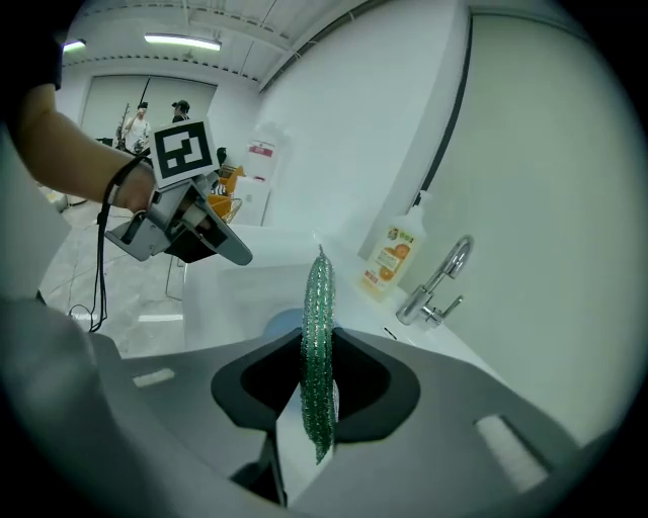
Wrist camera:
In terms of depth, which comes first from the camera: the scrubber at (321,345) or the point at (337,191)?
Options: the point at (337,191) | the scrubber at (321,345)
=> the scrubber at (321,345)
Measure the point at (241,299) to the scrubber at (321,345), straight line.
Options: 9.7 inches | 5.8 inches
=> 9.7 inches
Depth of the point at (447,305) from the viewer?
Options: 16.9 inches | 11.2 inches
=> 16.9 inches
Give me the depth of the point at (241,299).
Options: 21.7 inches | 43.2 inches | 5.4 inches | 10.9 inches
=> 10.9 inches
